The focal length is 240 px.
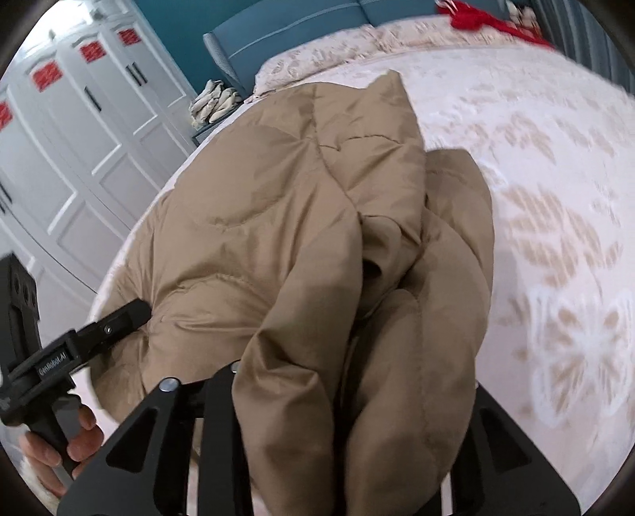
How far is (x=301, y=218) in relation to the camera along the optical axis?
0.12m

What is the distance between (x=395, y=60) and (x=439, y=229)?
89.4 cm

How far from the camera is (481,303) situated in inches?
3.18

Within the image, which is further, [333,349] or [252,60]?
[252,60]

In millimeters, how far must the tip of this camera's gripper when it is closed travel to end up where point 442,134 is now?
271

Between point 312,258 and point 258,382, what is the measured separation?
42mm

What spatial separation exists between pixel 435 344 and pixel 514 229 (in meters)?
0.14

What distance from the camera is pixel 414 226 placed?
9.3cm

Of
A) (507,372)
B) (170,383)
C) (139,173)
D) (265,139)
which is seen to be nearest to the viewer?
(170,383)

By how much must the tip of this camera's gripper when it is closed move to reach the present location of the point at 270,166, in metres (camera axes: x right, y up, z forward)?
(-0.028, 0.088, 0.001)

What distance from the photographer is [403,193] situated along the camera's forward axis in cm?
9.6

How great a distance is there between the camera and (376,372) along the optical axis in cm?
6.7

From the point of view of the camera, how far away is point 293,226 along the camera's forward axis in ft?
0.38

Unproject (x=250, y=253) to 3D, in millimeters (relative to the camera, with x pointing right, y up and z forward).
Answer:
(-34, 2, 120)

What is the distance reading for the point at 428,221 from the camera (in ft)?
0.34

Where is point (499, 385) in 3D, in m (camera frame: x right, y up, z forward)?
(0.101, -0.071, 0.093)

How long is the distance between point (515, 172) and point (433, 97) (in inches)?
9.74

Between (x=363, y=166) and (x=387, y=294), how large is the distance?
0.199 feet

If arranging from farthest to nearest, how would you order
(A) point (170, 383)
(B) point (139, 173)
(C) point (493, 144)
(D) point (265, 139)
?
1. (B) point (139, 173)
2. (C) point (493, 144)
3. (D) point (265, 139)
4. (A) point (170, 383)

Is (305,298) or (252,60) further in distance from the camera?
(252,60)

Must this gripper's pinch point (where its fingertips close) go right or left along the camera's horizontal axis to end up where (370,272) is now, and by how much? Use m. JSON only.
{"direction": "right", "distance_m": 0.018}

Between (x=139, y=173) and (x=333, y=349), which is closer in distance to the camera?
(x=333, y=349)

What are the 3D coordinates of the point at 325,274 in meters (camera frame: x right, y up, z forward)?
(0.002, -0.005, 0.075)

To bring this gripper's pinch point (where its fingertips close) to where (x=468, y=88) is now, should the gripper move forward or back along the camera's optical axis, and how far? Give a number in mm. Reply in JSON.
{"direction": "forward", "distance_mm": 179}

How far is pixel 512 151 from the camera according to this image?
7.24 inches

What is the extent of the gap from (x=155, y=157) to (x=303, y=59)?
106.1 centimetres

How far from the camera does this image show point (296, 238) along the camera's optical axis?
0.381 feet
